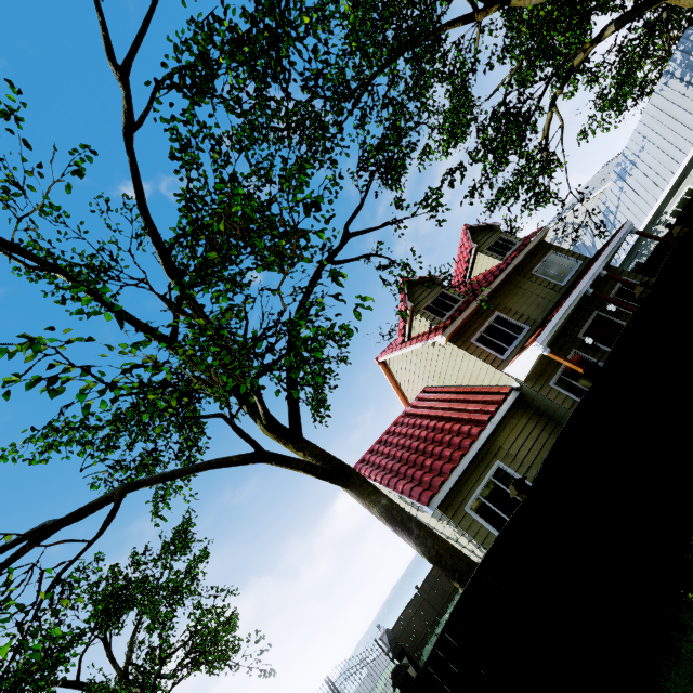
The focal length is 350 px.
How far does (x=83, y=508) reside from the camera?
23.4ft

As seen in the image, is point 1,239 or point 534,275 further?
point 534,275

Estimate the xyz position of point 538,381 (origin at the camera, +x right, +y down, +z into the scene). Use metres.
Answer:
(6.58, 1.20, 11.86)

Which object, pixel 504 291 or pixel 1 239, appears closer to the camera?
pixel 1 239

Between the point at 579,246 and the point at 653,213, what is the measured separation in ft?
22.8

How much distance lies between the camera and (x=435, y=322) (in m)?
13.9

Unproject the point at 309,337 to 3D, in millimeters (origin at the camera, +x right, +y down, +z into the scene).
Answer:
(-525, -129, 4871)

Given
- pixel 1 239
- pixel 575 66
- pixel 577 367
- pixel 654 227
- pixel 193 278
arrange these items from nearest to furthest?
1. pixel 193 278
2. pixel 1 239
3. pixel 577 367
4. pixel 575 66
5. pixel 654 227

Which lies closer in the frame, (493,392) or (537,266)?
(493,392)

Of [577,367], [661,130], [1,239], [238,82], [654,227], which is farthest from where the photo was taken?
[654,227]

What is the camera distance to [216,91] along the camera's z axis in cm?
840

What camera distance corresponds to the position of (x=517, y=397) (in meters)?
12.5

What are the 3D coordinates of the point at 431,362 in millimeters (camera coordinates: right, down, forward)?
(3659, 676, 14914)

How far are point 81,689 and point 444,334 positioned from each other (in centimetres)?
2152

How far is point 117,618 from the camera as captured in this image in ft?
56.3

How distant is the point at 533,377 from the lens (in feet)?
39.3

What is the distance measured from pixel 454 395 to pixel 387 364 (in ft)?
14.9

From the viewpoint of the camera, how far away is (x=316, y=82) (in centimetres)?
927

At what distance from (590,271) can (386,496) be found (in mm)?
10540

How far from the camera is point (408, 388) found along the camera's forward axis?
1784 centimetres

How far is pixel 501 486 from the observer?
10742 mm

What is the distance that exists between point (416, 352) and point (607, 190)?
20699mm

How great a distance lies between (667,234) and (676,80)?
8506mm
